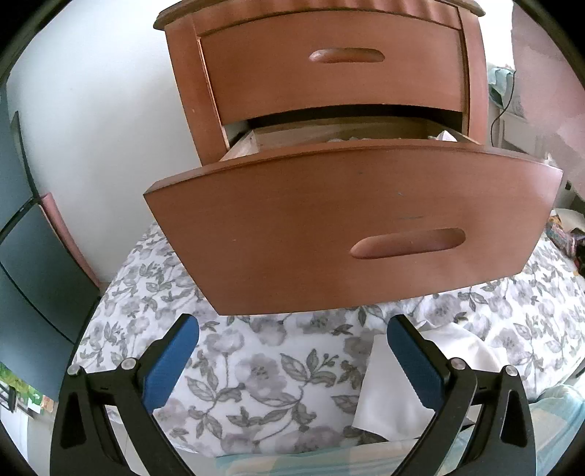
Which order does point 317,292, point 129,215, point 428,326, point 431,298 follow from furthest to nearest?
point 129,215 → point 431,298 → point 428,326 → point 317,292

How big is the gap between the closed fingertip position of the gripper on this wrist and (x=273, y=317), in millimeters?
227

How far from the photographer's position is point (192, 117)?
0.793ft

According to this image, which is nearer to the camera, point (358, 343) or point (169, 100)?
point (358, 343)

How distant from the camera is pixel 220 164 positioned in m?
0.12

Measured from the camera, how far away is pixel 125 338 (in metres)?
0.34

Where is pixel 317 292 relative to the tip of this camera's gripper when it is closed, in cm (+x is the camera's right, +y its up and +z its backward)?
(2.1, 0.1, -5.0)

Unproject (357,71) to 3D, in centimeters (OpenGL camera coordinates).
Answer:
(8.4, 23.0, -21.0)

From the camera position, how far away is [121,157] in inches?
25.66

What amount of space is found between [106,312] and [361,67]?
0.70 metres

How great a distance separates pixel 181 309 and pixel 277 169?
14.63 inches

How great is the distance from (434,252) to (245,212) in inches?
5.62

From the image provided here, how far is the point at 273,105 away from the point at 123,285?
552 mm

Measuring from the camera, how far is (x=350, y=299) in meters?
0.19

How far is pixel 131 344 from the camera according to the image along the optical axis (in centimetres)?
33.2

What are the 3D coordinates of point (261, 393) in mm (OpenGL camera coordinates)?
(-41, -192, -256)

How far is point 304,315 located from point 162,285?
330mm

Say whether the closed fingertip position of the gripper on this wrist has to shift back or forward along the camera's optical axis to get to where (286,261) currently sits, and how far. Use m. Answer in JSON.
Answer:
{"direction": "forward", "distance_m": 0.025}

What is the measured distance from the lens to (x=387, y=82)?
215mm

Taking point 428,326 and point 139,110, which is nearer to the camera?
point 428,326

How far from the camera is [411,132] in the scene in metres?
0.35

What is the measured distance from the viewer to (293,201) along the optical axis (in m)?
0.12

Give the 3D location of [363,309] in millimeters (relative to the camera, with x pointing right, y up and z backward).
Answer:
(111, -90, -325)

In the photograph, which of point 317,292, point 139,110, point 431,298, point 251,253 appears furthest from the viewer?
point 139,110

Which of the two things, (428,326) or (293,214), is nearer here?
(293,214)

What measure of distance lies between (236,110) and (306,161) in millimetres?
217

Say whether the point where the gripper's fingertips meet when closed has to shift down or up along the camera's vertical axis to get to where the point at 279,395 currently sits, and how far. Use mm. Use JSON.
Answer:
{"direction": "down", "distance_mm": 155}
